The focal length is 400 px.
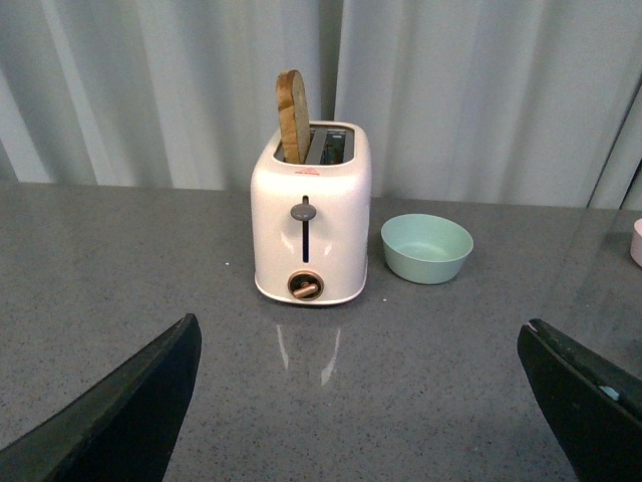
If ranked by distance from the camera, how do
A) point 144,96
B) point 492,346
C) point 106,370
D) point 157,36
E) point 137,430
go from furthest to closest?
point 144,96
point 157,36
point 492,346
point 106,370
point 137,430

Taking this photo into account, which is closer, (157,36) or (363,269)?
(363,269)

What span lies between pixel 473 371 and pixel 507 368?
0.04m

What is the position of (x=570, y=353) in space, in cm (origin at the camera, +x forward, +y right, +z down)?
(8.3, 5.2, 2.2)

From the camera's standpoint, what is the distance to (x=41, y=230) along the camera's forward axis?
0.62 meters

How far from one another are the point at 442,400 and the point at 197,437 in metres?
0.22

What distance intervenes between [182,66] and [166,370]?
0.65 meters

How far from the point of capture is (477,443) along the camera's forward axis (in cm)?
33.2

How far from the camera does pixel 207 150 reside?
0.71m

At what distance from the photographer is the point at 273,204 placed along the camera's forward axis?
39.9 cm

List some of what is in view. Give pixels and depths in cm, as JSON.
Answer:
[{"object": "toast slice", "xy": [293, 115], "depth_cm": 42.9}, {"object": "toaster", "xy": [311, 216], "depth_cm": 37.4}]

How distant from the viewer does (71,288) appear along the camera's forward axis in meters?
0.50

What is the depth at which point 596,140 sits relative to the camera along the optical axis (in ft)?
2.12

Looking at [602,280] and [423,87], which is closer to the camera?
[602,280]

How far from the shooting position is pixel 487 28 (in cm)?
57.1

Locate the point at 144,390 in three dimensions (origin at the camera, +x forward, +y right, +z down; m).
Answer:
(0.075, -0.033, 0.027)

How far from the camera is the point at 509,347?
0.43 m

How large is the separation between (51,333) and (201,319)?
0.524ft
